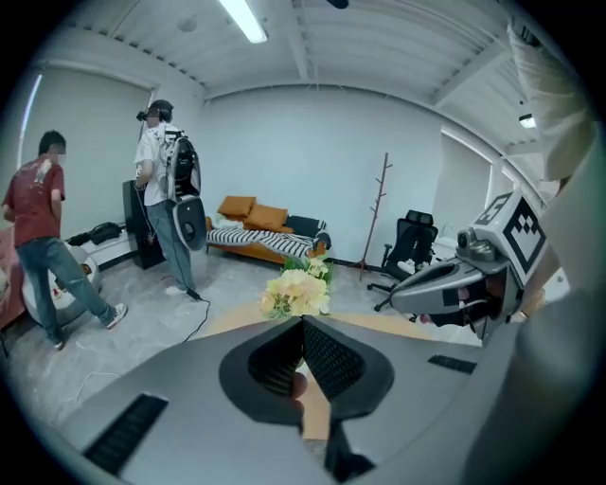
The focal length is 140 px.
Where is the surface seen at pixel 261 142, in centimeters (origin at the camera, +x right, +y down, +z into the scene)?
(-59.8, -154.8, 188.5)

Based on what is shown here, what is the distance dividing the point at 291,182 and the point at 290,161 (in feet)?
1.012

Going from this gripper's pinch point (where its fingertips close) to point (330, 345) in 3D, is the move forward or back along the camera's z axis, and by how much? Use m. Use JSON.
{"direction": "back", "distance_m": 0.034}

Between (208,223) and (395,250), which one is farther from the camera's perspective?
(208,223)

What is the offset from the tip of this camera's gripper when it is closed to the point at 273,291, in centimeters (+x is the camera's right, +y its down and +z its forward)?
(-5.4, 2.6, 11.9)

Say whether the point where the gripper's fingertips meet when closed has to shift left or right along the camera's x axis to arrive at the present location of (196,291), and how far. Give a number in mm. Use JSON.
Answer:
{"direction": "left", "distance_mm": 1035}

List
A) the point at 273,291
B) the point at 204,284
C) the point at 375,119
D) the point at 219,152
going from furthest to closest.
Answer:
the point at 219,152
the point at 375,119
the point at 204,284
the point at 273,291

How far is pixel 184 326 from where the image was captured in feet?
2.658

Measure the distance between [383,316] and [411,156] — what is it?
2187mm

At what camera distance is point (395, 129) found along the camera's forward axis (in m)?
1.490

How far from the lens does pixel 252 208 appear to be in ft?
6.645

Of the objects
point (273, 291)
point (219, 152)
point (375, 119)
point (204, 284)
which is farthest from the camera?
point (219, 152)

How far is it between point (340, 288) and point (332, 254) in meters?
0.688

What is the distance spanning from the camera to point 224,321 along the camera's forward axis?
50.3cm

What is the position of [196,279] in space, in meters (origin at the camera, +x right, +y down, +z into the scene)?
(-1.143, 0.397, 1.343)

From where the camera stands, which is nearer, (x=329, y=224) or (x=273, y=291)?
(x=273, y=291)

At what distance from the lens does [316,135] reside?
174.3 cm

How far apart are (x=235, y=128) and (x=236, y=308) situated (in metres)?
2.653

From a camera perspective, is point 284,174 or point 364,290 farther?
point 284,174

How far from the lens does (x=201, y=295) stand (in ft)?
3.818

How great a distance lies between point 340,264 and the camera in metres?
2.224

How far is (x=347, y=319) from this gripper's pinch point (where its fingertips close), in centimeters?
61.7

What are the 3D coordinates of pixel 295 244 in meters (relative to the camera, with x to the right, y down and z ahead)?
(-0.061, 0.014, 1.688)

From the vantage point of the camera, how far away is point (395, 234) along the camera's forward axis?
1.918m

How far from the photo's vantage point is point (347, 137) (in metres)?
1.677

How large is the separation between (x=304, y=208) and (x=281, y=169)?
27.00 inches

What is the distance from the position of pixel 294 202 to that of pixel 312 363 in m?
2.115
